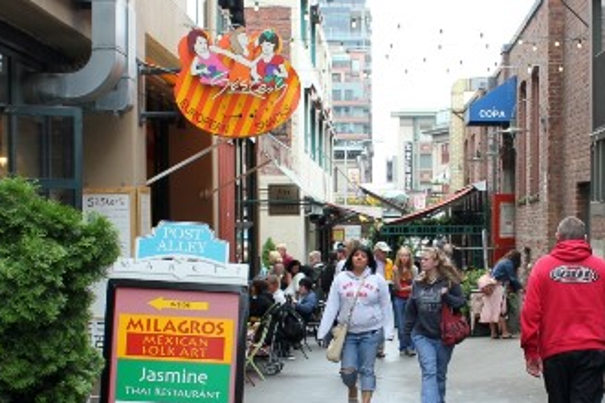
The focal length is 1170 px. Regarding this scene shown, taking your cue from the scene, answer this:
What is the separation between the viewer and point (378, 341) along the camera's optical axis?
36.8 feet

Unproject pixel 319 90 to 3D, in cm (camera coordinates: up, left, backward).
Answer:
(385, -63, -4127)

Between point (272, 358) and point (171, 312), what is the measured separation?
8893 mm

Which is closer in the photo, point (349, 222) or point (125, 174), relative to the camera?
point (125, 174)

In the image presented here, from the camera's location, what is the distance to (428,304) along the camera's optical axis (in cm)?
1104

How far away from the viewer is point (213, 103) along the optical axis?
1243cm

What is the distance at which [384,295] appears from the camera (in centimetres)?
1120

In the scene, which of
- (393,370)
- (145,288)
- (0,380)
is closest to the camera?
(0,380)

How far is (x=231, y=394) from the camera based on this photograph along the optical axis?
6.51m

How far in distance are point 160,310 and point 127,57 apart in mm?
5403

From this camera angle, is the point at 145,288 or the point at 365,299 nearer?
the point at 145,288

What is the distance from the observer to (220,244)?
7723 mm

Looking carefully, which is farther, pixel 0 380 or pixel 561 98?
pixel 561 98

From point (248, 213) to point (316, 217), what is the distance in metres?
13.7

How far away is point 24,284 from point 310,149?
32.7 m

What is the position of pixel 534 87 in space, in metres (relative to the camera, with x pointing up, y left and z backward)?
(2.27, -4.59, -23.05)

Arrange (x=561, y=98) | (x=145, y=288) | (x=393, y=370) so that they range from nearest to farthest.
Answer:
1. (x=145, y=288)
2. (x=393, y=370)
3. (x=561, y=98)

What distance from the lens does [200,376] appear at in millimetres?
6528

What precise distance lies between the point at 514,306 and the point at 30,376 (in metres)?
15.4

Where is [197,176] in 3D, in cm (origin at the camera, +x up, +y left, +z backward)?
(35, 151, -1729)

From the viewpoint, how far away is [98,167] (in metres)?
12.7

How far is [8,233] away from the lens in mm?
5354

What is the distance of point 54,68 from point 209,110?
5.59ft
